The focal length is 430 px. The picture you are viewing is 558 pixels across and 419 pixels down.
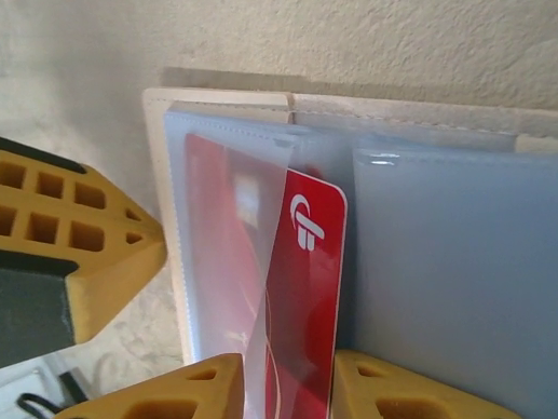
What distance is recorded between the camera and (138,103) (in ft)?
0.475

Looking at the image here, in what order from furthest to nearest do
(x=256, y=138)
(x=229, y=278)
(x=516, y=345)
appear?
(x=229, y=278), (x=256, y=138), (x=516, y=345)

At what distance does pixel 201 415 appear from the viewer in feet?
0.216

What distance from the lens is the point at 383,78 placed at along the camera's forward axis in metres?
0.073

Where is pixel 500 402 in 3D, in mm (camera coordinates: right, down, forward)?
(36, 31, 67)

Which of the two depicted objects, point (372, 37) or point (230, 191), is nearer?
point (372, 37)

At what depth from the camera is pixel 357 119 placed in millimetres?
80

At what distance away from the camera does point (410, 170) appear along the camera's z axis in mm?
67

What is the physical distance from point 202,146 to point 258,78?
2.1 cm

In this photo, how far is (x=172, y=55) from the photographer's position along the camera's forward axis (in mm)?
122

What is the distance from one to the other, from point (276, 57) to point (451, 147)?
0.043 m

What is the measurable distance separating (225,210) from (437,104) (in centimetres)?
5.5

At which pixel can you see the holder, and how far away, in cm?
(225, 98), 10.7 cm

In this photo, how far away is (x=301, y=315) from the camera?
88 millimetres

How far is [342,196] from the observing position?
7.2 centimetres

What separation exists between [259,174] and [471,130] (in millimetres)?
41

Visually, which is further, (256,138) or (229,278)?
(229,278)

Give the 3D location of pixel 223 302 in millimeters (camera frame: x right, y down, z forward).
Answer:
(-15, 25, 115)
